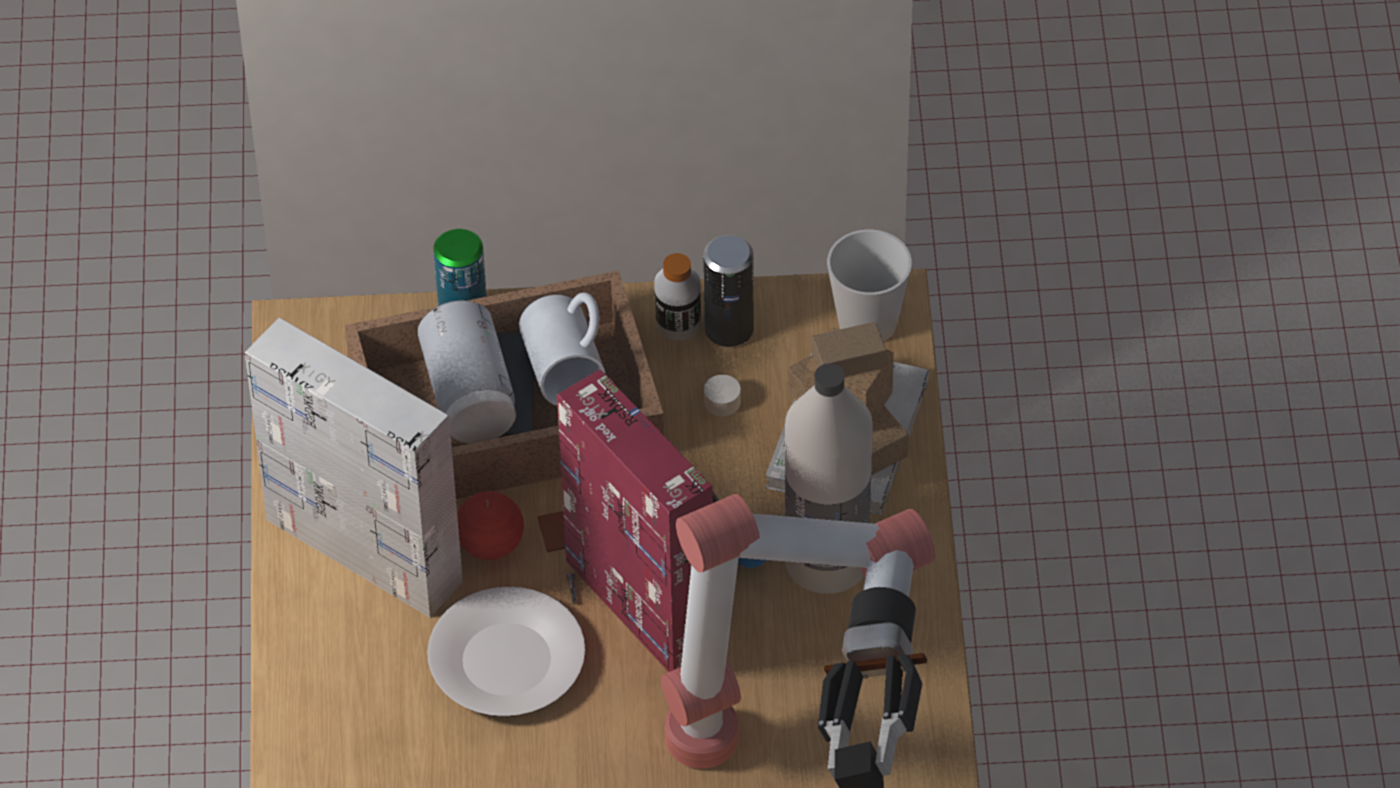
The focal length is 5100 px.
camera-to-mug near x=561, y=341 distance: 535 cm
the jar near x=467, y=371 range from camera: 532 cm
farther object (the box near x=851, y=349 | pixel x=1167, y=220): Pixel x=1167, y=220
